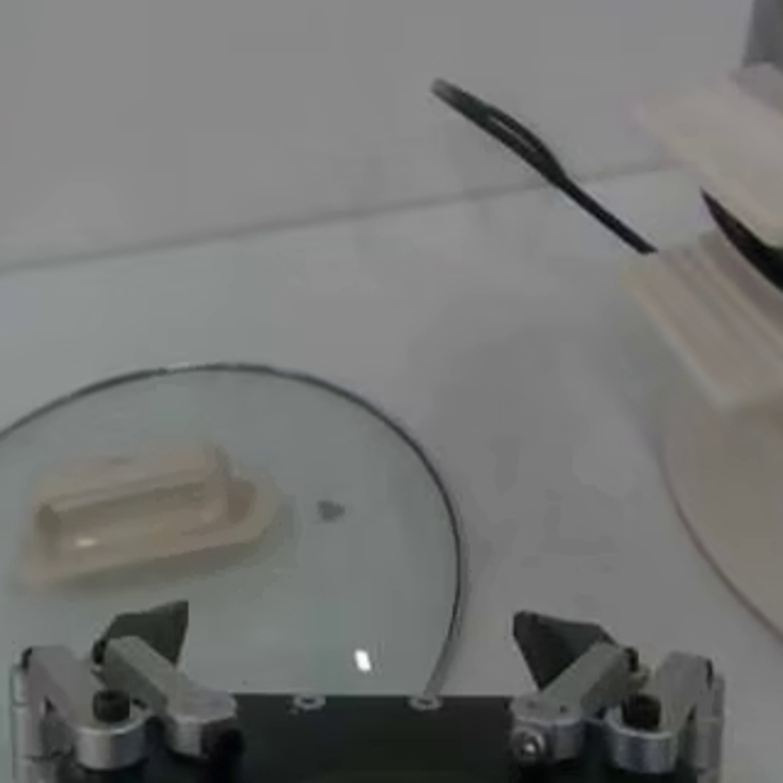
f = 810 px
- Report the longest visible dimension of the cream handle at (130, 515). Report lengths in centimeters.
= 10.1
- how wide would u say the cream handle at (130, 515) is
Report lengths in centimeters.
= 4.5
